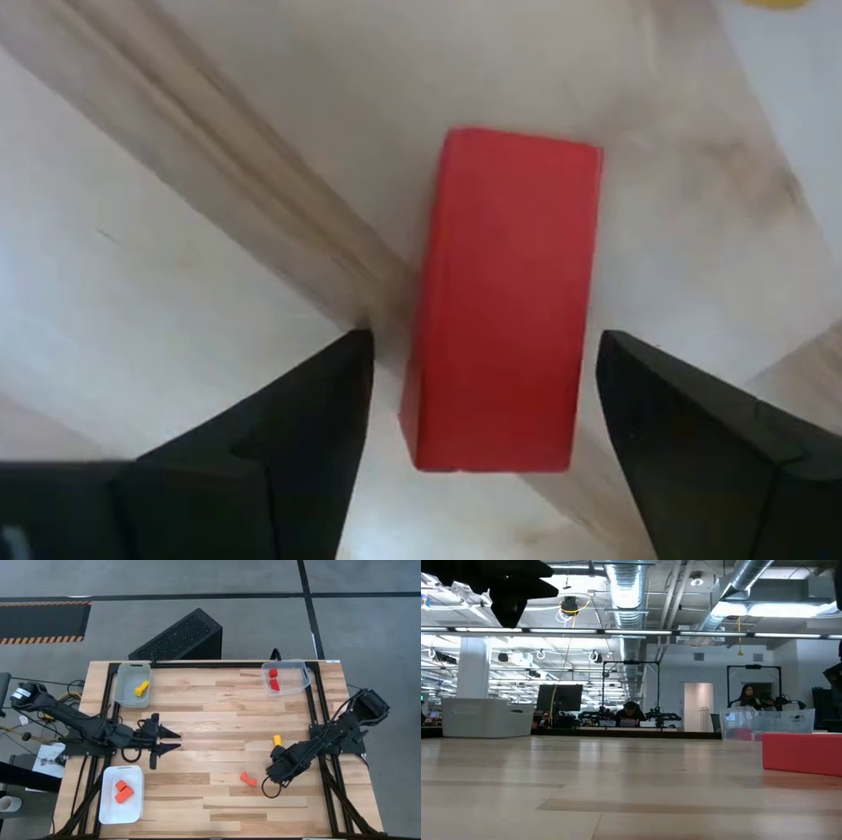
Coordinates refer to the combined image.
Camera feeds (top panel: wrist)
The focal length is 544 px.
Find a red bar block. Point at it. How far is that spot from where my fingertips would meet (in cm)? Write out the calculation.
Where the fingertips would meet: at (490, 355), depth ≈ 10.9 cm
Red bar block: at (501, 294), depth ≈ 9.5 cm
Ahead = object depth − fingertip depth = 9.5 − 10.9 = -1.4 cm
Right of the fingertips ≈ 0.1 cm
Down from the fingertips ≈ -1.3 cm
Distance = √(ahead² + right² + down²) = √((-1.4)² + 0.1² + (-1.3)²) = 1.9 cm
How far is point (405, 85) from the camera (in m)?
0.090
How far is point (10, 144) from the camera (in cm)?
8.5
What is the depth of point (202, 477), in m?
0.046
